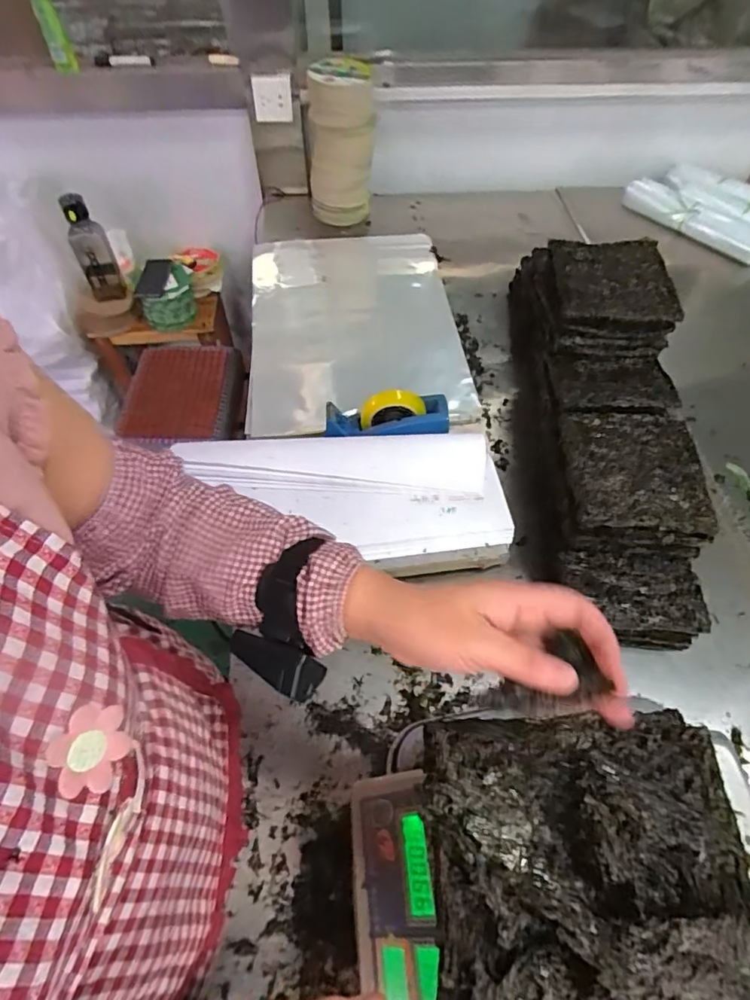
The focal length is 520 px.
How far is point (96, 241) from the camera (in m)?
1.284
